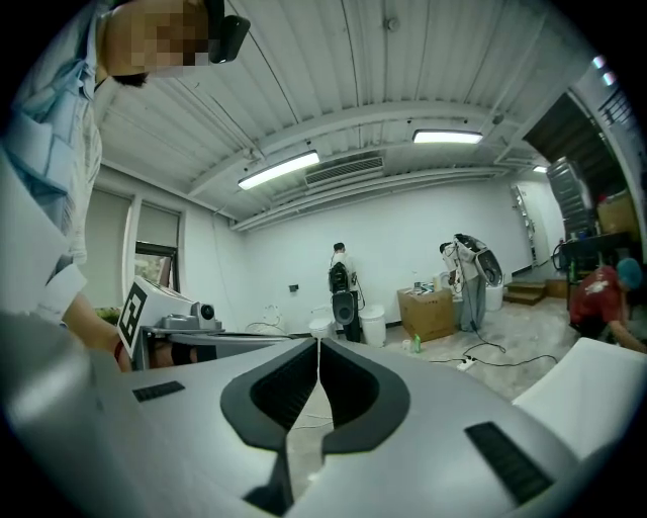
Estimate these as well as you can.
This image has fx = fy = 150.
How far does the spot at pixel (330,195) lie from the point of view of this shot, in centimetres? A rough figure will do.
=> 269
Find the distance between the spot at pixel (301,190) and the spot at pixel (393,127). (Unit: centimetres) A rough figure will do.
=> 189
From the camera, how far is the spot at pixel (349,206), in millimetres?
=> 2961
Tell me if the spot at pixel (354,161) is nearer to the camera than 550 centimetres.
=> Yes.
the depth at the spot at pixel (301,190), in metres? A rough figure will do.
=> 2.78
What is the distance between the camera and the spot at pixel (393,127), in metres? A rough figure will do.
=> 1.60
